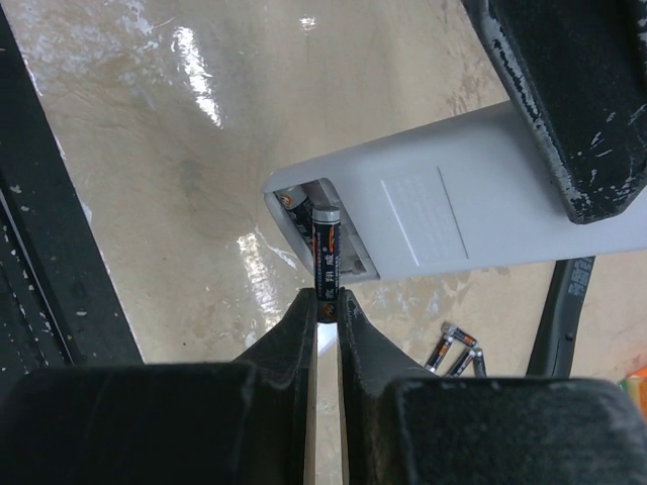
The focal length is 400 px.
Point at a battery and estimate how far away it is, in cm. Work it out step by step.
Pixel: (327, 217)
Endpoints: (326, 206), (326, 322)
Size in pixels = 322 - 206 = 116 px
Actual size: about 4.0 cm
Depth = focal length * actual size / size in pixels = 400 * 4.0 / 116 = 13.8 cm
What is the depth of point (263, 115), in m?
0.293
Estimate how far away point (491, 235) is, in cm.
12.5
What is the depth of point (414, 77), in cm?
34.4
